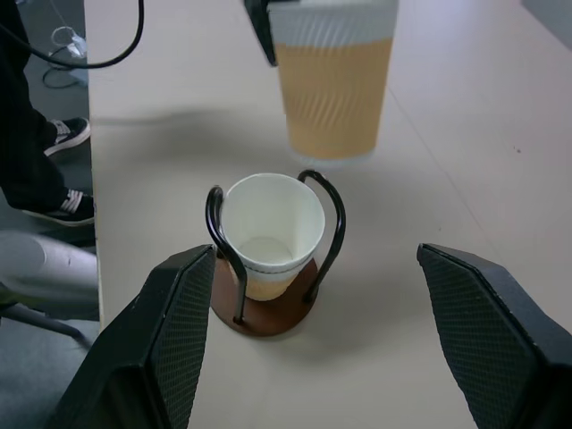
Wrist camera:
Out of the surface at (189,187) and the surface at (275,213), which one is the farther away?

the surface at (189,187)

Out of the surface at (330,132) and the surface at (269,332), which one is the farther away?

the surface at (269,332)

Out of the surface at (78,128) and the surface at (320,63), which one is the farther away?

the surface at (78,128)

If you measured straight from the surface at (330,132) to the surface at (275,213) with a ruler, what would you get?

110mm

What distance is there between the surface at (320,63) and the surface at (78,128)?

1389mm

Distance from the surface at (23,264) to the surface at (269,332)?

333mm

